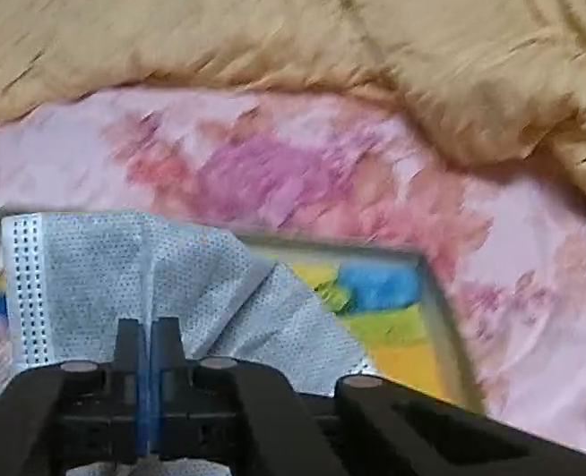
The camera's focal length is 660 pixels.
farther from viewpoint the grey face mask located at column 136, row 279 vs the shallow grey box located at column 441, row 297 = the shallow grey box
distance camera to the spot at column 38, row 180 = 58.7 centimetres
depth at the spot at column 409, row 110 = 63.6 centimetres
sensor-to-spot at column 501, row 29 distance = 68.5 centimetres
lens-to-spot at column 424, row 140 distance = 62.7 centimetres
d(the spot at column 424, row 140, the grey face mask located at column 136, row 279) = 50.8 centimetres
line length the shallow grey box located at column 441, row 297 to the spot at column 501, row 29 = 35.0 centimetres
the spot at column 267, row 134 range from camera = 63.5 centimetres
